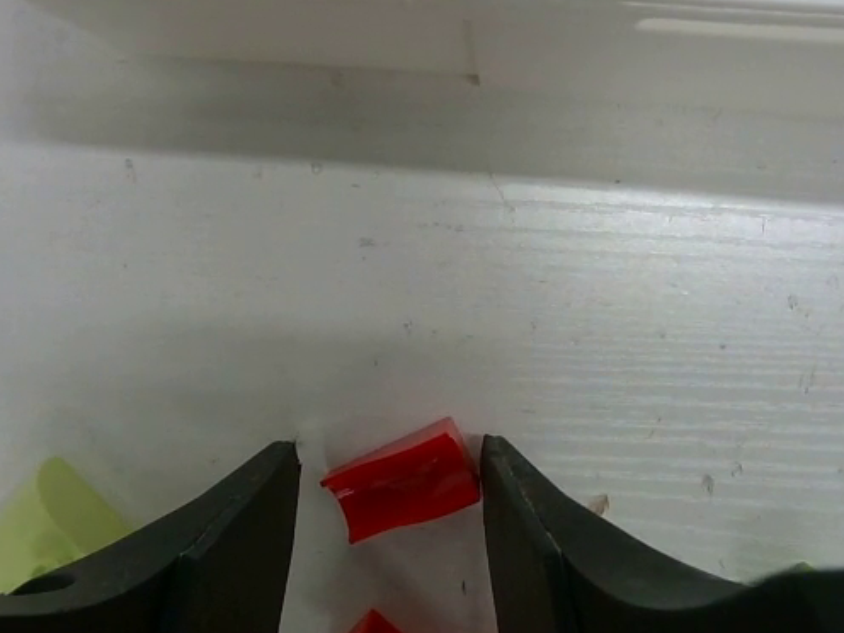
- Quick one: is the red lego at (400, 480) under 0.31 inches wide? Write 1 for yes and 0 for no.
- 0
- Which is farther out, the red lego at (400, 480) or the tray at (545, 4)?
- the red lego
- Roughly how far is the red lego at (400, 480) from the tray at (545, 4) in the actual scene? Give it in inches. A rough figure will do. Say it as you would aloud.
- four inches
